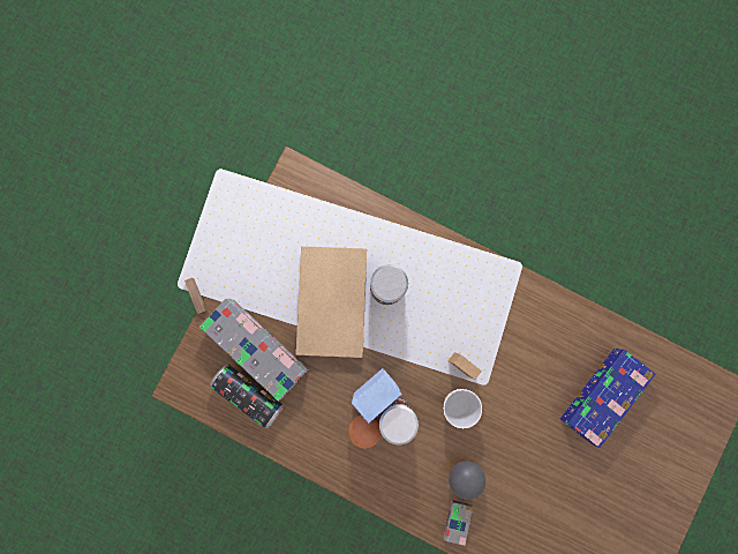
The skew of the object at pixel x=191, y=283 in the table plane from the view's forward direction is 22 degrees.
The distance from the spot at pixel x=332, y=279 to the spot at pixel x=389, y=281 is 5.5 inches.
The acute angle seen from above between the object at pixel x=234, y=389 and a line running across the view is 36 degrees.
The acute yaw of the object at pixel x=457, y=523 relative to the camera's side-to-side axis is 77 degrees.
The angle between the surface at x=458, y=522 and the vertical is 90 degrees.
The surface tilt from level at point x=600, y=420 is 0 degrees.
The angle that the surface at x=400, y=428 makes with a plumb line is 90 degrees.
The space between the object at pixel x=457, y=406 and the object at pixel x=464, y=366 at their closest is 0.8 inches.
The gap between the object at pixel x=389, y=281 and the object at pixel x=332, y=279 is 0.3 inches.
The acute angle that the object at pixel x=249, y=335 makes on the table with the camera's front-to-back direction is 47 degrees.
